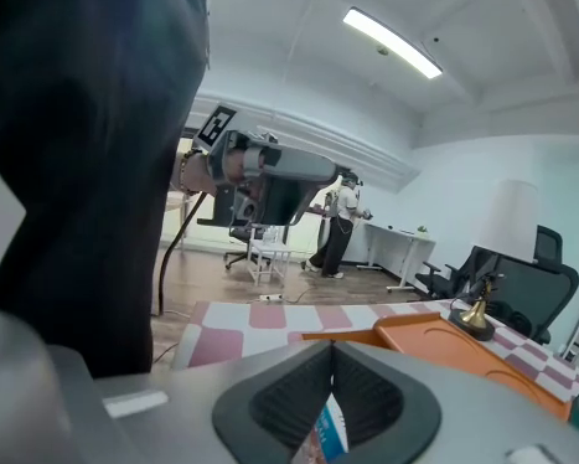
The spot at pixel (x=432, y=206) closer than 0.9 meters to the lens? Answer yes or no.
no
Quick one: the spot at pixel (x=460, y=108) or the spot at pixel (x=402, y=150), which is farther out from the camera? Reply in plain English.
The spot at pixel (x=402, y=150), by depth.
How far away does the spot at pixel (x=336, y=276) sit from the point where this was shot? Reply in plain English.
Around 2.49 meters.
What's the depth of the spot at pixel (x=373, y=148) in this frame? Reply in plain English.
Roughly 2.58 meters.
